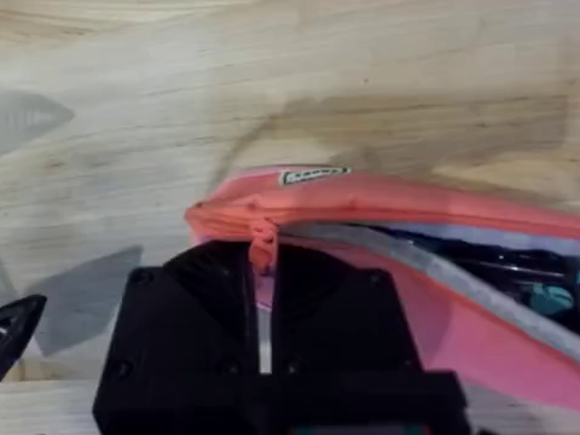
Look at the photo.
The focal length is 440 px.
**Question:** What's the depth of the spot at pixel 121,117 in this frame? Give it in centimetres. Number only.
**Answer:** 27.8

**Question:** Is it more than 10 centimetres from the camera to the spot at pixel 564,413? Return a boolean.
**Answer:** true

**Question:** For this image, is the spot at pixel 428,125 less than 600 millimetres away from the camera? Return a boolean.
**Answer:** true

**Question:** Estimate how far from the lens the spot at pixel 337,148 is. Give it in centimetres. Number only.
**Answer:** 26.7

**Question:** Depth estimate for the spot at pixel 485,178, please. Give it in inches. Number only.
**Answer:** 10.3

